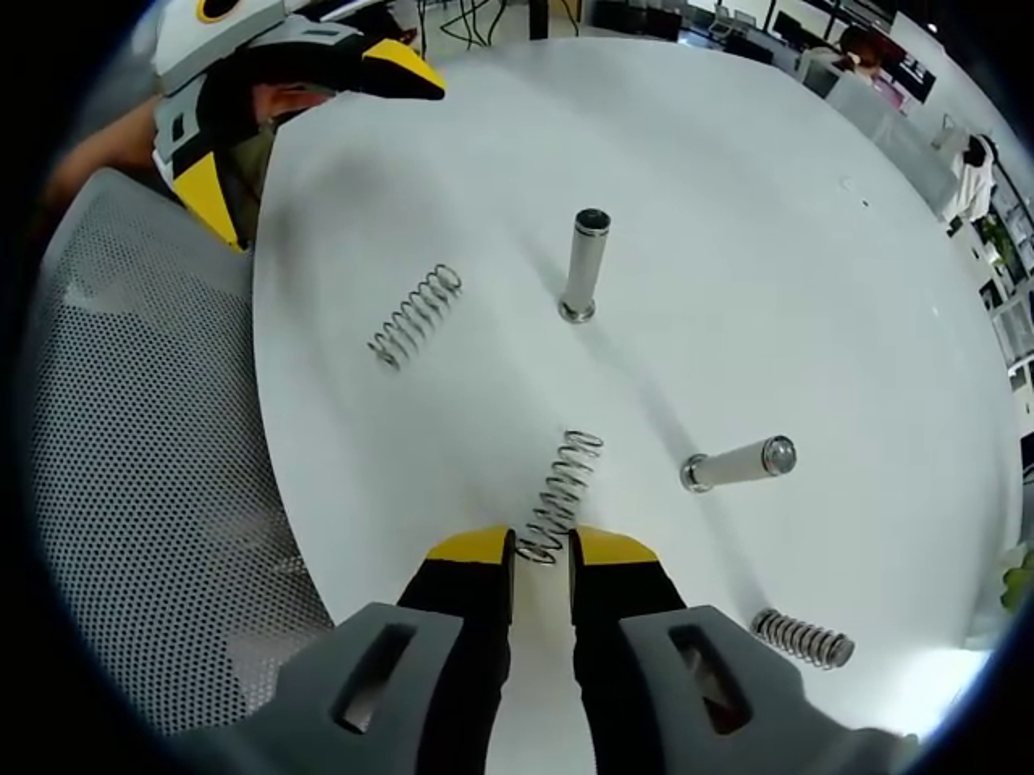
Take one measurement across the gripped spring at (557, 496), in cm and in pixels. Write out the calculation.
Actual size: about 1.6 cm
Opposite edges: (542, 489), (579, 506)
Size in pixels = sqrt((579 - 542)^2 + (506 - 489)^2) = 41 px
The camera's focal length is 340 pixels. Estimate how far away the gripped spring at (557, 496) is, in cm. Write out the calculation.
Distance from the camera = focal length * actual size / size in pixels = 340 * 1.6 / 41 = 13.3 cm
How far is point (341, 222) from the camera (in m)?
0.185
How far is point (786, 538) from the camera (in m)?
0.116
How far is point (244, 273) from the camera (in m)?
0.179
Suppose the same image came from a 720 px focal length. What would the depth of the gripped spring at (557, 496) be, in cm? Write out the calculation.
Distance from the camera = focal length * actual size / size in pixels = 720 * 1.6 / 41 = 28.1 cm
